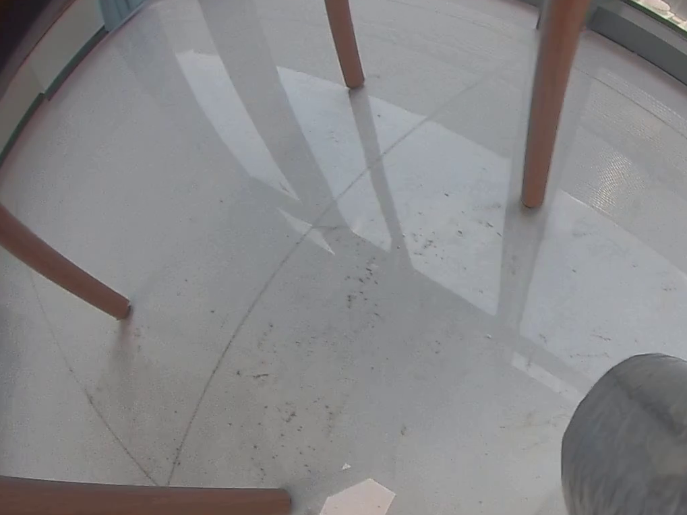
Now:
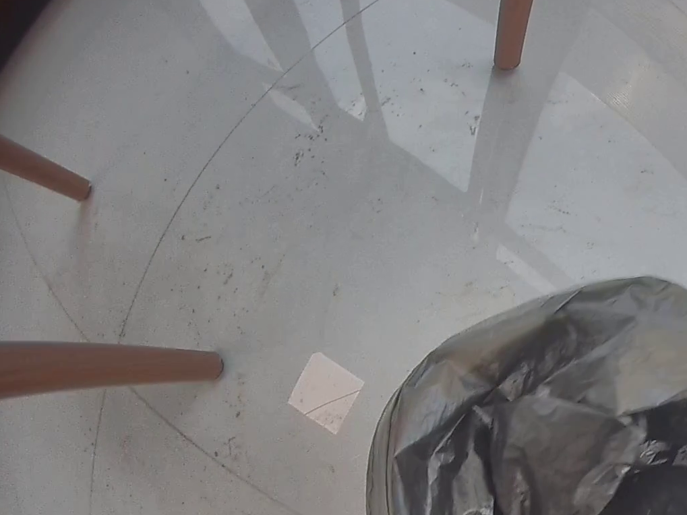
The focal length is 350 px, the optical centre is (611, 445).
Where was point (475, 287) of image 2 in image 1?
[536, 418]
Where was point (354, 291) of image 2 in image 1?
[420, 429]
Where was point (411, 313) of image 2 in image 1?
[478, 447]
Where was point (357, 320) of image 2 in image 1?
[426, 456]
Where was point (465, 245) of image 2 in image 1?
[522, 379]
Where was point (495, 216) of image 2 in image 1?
[546, 350]
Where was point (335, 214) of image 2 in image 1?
[394, 356]
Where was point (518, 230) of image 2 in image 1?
[568, 361]
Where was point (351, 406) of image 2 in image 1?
out of view
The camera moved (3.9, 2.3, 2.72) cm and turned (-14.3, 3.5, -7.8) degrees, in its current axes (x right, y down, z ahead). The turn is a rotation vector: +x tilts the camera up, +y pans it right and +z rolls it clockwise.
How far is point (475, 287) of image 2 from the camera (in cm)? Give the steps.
Same point in image 1: (536, 418)
Lens distortion: too large to triangulate
Estimated depth ~ 28.7 cm
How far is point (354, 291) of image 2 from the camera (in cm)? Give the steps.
Same point in image 1: (420, 429)
Lens distortion: too large to triangulate
Estimated depth ~ 25.4 cm
